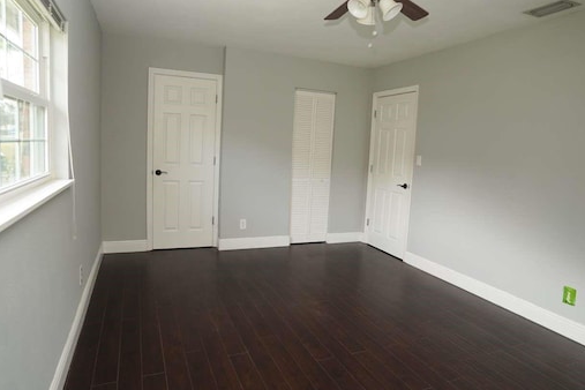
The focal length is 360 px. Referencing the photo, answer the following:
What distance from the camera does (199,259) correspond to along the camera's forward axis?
165 inches

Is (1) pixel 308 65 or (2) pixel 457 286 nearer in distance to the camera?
(2) pixel 457 286

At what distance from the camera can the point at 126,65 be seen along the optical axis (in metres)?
4.03

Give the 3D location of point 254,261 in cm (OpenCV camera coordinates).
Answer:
(-44, 77, 420)

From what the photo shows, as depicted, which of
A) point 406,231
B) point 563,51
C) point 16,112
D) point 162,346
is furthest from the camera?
point 406,231

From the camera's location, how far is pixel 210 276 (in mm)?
3686

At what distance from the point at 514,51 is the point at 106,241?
464 cm

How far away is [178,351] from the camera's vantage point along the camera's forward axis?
2.37 metres

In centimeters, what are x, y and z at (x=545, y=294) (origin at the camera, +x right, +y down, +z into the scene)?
(210, 83, 301)

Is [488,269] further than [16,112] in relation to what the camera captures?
Yes

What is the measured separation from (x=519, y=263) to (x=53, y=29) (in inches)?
153

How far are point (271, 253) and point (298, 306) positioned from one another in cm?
149

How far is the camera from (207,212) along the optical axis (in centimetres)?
461

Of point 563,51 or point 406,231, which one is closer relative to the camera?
point 563,51

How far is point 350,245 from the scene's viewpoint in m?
5.14

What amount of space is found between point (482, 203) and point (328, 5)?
2.34m

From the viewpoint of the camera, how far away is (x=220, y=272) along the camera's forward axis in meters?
3.80

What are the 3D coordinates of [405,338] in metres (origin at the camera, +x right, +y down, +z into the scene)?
(0.83, 1.06, 2.68)

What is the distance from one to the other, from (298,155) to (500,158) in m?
2.41

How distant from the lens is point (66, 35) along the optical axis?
206 centimetres

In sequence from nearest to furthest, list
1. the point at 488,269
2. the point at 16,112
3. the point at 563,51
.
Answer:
the point at 16,112, the point at 563,51, the point at 488,269

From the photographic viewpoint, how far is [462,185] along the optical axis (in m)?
3.72

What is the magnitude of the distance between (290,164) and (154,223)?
1.86 metres
